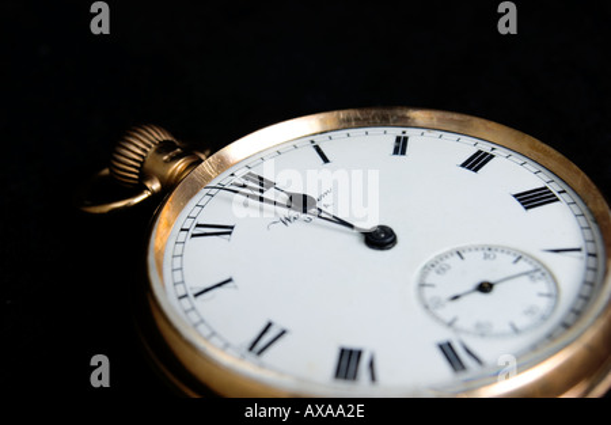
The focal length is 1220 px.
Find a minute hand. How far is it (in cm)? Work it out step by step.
Location: (298, 205)
Opposite edges: (209, 186), (374, 228)
Size in pixels = √((374 - 209)² + (228 - 186)²) = 170 px
Physical size ≈ 1.7 cm
Distance = focal length × physical size / size in pixels = 1220 × 1.7 / 170 = 12.2 cm
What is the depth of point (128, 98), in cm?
15.9
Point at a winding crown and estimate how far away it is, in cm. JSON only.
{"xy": [136, 152], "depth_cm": 12.7}
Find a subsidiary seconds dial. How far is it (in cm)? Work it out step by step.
Location: (488, 291)
Opposite edges: (418, 284), (557, 296)
Size in pixels = √((557 - 418)² + (296 - 284)²) = 140 px
Physical size ≈ 1.2 cm
Distance = focal length × physical size / size in pixels = 1220 × 1.2 / 140 = 10.5 cm
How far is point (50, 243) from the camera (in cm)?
13.4
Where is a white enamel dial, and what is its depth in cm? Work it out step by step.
Location: (379, 289)
Opposite edges: (163, 273), (599, 249)
Size in pixels = √((599 - 163)² + (273 - 249)²) = 437 px
Physical size ≈ 4.0 cm
Distance = focal length × physical size / size in pixels = 1220 × 4.0 / 437 = 11.2 cm
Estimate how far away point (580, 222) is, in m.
0.11
